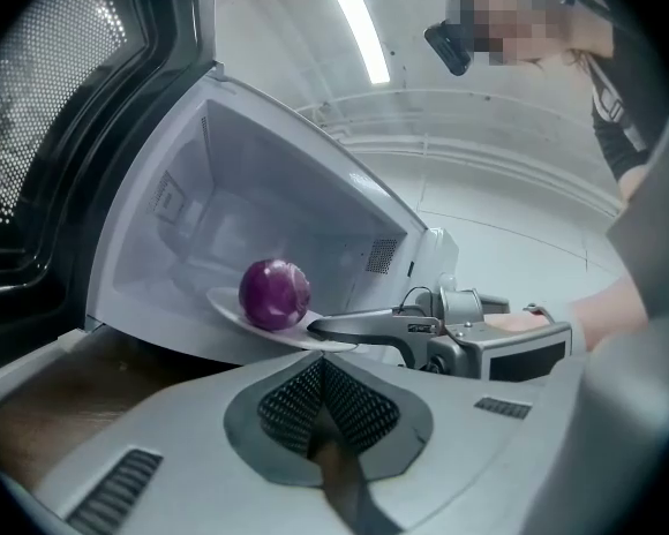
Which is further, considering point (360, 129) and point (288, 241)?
point (360, 129)

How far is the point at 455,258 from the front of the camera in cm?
26.5

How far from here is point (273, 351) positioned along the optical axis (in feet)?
0.49

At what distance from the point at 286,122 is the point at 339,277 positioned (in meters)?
0.25

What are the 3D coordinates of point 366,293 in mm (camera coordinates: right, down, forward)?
(49, 40, 263)

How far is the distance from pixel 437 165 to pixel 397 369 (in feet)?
9.52

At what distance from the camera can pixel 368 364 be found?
85 mm

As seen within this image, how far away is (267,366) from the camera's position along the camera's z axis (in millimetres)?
80

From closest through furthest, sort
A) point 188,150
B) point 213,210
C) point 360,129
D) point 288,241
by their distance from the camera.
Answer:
point 188,150 < point 213,210 < point 288,241 < point 360,129

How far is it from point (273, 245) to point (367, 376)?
0.38 meters

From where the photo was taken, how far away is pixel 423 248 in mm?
251

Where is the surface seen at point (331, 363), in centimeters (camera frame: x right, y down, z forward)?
(-0.1, 5.3, 8.9)

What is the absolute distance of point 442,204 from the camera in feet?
6.39

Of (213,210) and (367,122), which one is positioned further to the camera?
(367,122)

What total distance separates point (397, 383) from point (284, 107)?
0.22 meters

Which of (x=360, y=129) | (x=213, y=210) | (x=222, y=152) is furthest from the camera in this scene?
(x=360, y=129)

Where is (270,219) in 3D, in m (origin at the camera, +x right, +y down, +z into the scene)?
(-0.148, -0.111, 0.379)

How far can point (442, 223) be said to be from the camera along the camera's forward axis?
74.63 inches

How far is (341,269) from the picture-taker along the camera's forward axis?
326 millimetres

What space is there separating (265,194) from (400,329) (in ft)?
1.02

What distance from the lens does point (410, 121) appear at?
1.87 m

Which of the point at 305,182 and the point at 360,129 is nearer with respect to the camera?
the point at 305,182

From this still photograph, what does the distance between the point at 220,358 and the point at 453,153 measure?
252.6 centimetres
